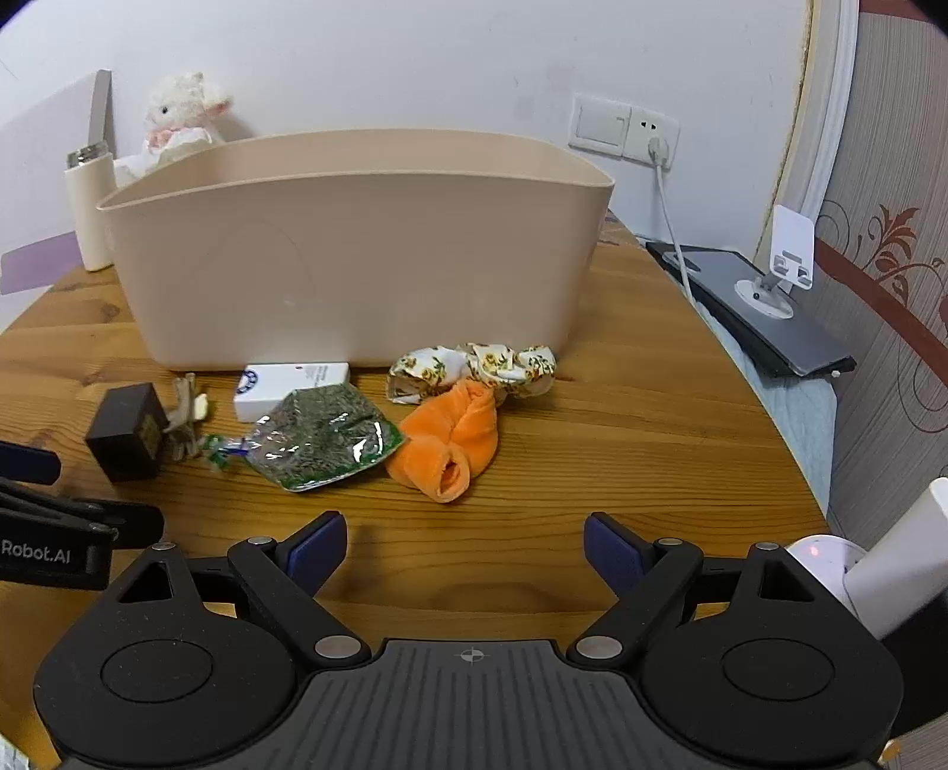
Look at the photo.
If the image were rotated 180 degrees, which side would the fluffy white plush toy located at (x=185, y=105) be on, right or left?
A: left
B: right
B: right
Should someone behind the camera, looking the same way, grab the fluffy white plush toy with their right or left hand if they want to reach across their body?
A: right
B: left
A: right
